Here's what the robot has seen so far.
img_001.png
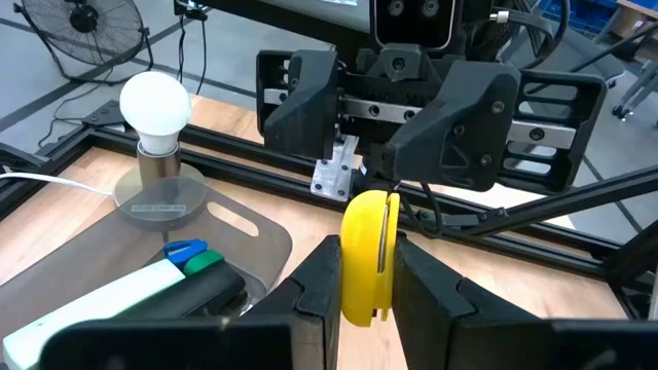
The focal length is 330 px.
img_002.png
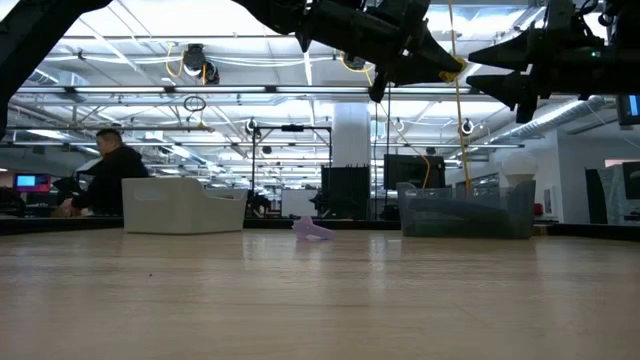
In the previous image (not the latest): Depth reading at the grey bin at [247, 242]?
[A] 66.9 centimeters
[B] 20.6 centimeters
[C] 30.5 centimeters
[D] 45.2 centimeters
C

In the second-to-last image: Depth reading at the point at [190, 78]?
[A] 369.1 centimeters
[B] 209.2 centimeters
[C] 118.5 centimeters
B

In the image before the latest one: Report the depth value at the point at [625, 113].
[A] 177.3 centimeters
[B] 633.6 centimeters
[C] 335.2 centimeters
C

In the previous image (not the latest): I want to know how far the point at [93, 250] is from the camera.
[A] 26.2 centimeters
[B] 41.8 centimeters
A

